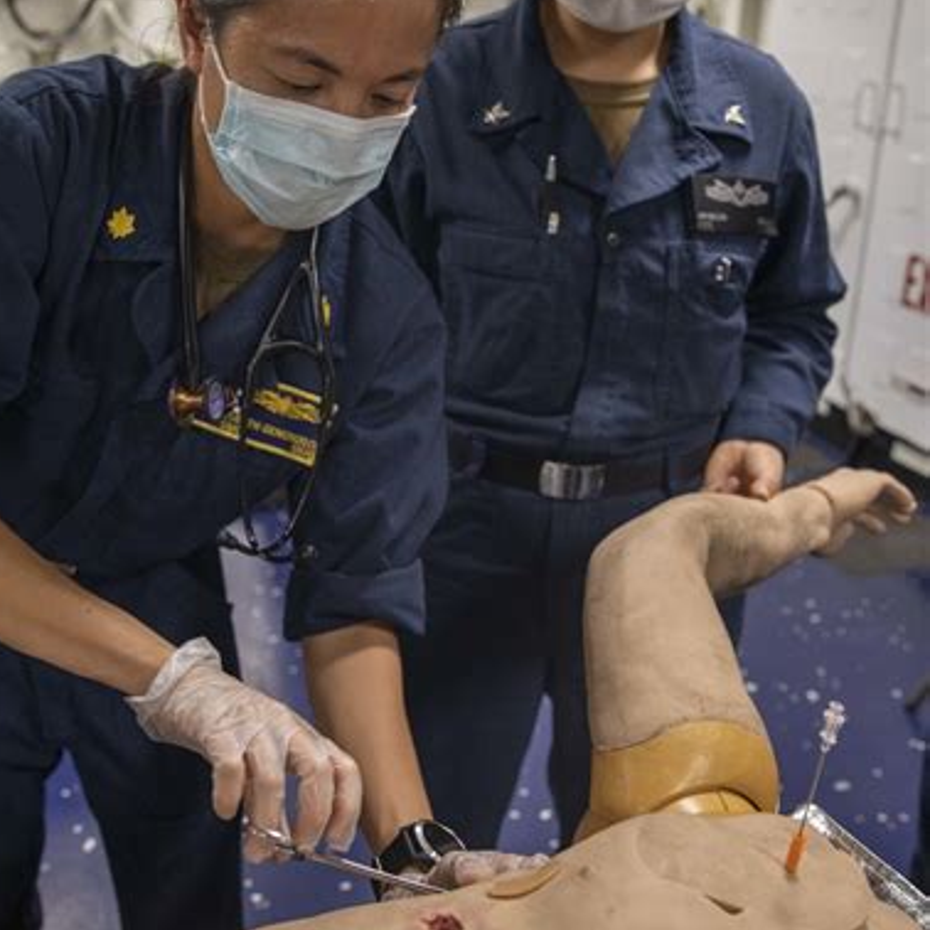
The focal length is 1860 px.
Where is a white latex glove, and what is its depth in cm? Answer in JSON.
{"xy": [252, 751], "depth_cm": 144.3}
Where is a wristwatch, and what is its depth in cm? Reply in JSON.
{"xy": [419, 847], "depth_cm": 154.8}
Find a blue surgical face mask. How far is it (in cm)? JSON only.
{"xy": [298, 156], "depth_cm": 153.1}
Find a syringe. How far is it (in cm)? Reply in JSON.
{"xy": [827, 746], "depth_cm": 138.4}
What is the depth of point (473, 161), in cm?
190.1
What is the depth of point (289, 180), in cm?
155.5
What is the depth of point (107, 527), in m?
1.647
